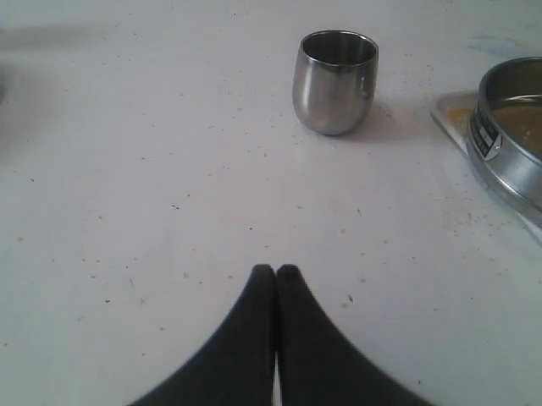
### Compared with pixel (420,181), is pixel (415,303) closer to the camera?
Yes.

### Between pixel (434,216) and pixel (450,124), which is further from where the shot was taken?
pixel (450,124)

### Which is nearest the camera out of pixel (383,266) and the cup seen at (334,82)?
pixel (383,266)

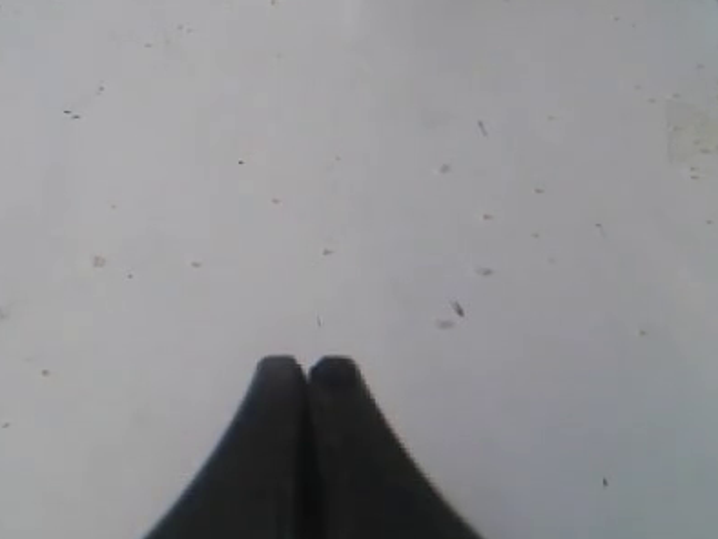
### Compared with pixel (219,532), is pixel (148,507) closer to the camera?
No.

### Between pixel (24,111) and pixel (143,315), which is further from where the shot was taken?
pixel (24,111)

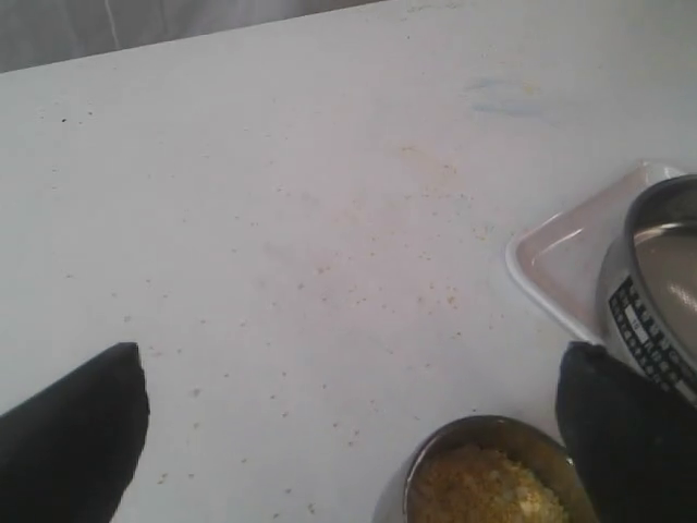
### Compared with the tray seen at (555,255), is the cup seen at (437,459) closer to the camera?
Yes.

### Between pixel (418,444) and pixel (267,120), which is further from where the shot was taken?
pixel (267,120)

